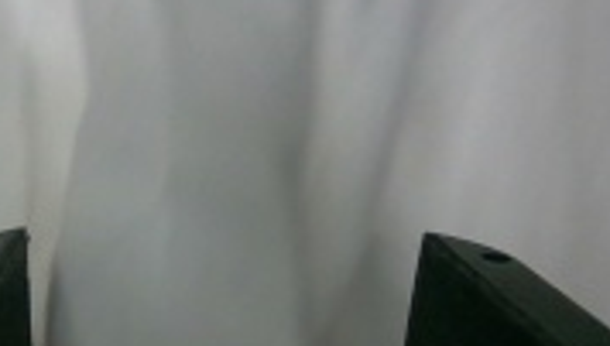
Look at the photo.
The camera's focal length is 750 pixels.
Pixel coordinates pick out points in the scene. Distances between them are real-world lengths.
The spot at pixel <327, 320> lies at a distance from the spot at pixel <604, 224> of about 6 cm.
From where the picture was taken, the spot at pixel <327, 320> is about 16 cm away.
The straight-line distance between the spot at pixel <159, 77> and the spot at pixel <460, 231> is 7 cm.
Seen from the camera, the spot at pixel <460, 231> lies at a depth of 17 cm.
